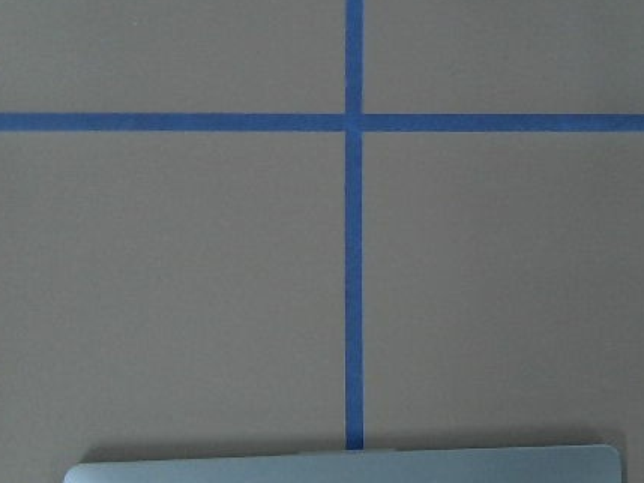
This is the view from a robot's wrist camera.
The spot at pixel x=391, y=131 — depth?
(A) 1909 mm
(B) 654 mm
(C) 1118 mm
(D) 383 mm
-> D
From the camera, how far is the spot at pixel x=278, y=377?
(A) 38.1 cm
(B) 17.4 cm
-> A
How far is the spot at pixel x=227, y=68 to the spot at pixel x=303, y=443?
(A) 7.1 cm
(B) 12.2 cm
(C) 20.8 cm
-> C
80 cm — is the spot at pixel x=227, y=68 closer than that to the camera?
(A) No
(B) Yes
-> B
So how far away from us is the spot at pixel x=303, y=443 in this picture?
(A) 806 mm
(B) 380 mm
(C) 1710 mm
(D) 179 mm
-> B
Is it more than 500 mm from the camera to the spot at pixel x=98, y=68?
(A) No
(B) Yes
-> A
